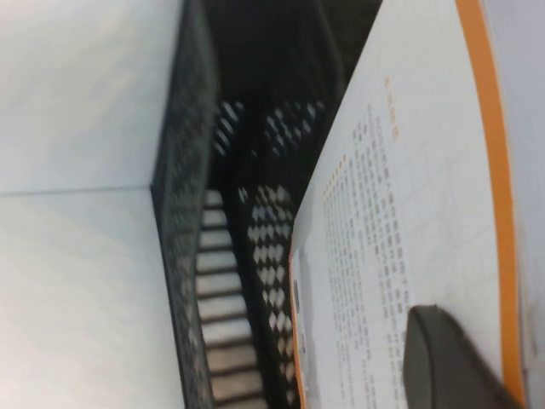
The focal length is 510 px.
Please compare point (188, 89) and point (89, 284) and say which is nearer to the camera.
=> Point (188, 89) is the nearer one.
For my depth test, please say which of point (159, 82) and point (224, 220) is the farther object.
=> Point (224, 220) is deeper.
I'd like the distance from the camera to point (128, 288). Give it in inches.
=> Roughly 21.1in from the viewpoint.
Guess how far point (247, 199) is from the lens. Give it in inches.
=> Roughly 20.8in.
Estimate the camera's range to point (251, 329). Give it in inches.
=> 20.7in.
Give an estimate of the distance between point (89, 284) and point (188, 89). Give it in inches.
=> That's roughly 10.2in.
